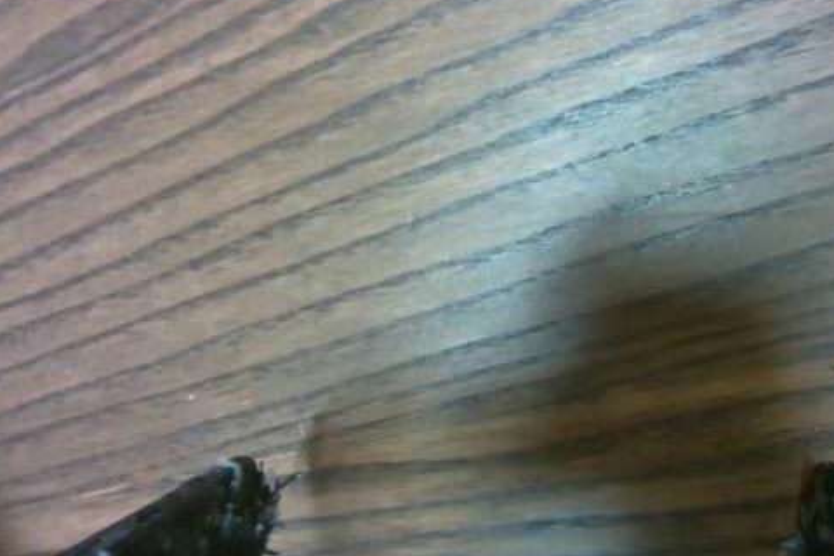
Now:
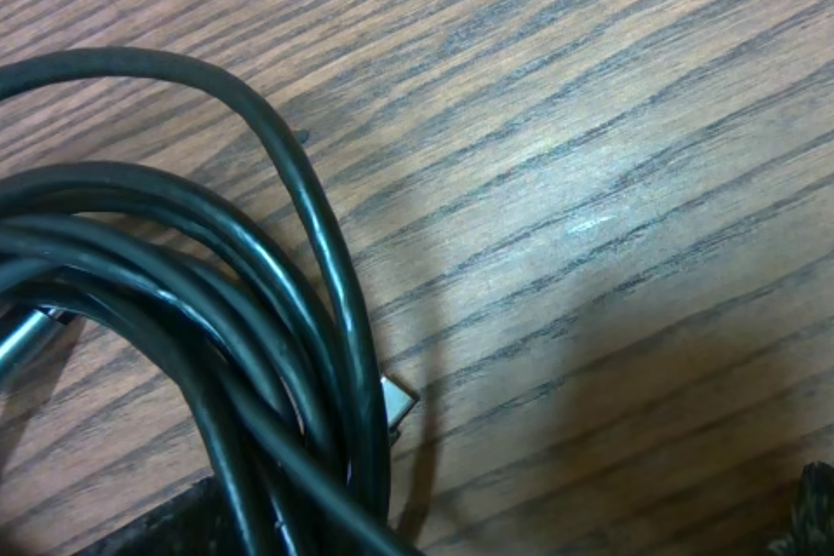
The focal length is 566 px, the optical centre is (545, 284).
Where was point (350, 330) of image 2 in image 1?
out of view
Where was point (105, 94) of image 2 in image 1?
out of view
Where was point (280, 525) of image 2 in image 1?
on the gripper
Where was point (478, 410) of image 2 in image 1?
[683, 119]
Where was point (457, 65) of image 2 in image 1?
out of view
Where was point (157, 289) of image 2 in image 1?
out of view
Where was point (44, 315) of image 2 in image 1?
out of view
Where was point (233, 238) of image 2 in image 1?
out of view
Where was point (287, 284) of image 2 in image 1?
out of view
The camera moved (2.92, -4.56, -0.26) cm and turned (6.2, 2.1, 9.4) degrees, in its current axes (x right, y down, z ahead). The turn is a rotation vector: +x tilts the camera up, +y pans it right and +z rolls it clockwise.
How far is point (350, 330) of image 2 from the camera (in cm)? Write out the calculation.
Match in image 1: out of view, so can't triangulate
Depth by eye ≈ 9.1 cm
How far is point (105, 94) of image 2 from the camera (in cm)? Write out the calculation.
Match in image 1: out of view, so can't triangulate
Depth by eye ≈ 12.2 cm
